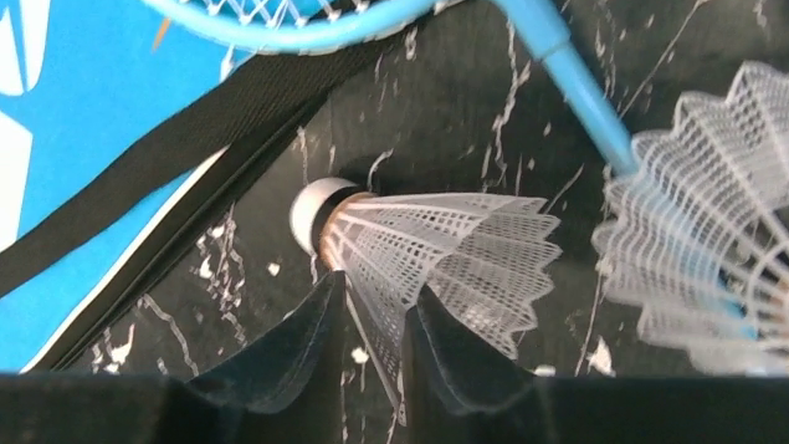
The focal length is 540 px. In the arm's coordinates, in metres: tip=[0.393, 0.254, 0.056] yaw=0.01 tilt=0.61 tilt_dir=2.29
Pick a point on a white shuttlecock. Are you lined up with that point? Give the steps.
White shuttlecock: pixel (752, 248)
Going straight down, the gripper lands at: (378, 279)
Offset right in the image ≈ 0.089 m
Offset up in the image ≈ 0.019 m
Image right, in the arm's axes = (cos(yaw), sin(yaw)) = (cos(0.01), sin(0.01)) = (1.000, 0.010)
Image up, in the arm's axes = (-sin(yaw), cos(yaw)) = (-0.010, 1.000)
Move = offset right · image right + offset up · image up = 0.089 · (1.000, 0.010) + 0.019 · (-0.010, 1.000) = (0.089, 0.020) m
Goal = tip + move = (0.393, 0.254) + (0.089, 0.020) = (0.482, 0.274) m
Distance to move = √(0.089² + 0.020²) = 0.091 m
Lined up (within 0.02 m)? 0.091 ≥ 0.02, so no
